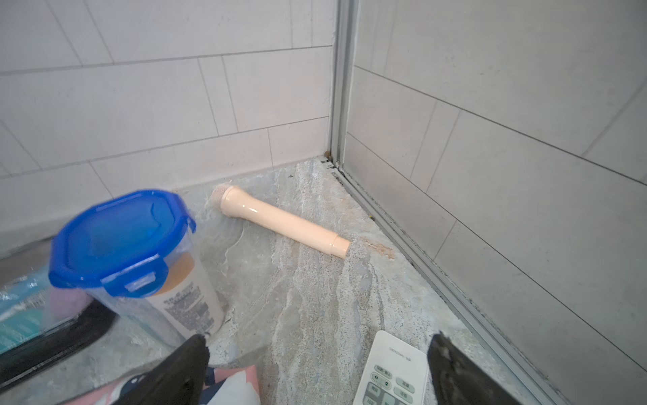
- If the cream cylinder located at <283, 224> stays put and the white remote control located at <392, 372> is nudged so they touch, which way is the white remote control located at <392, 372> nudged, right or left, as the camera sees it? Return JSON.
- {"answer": "left"}
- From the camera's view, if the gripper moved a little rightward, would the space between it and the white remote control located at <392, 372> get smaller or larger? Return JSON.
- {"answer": "smaller"}
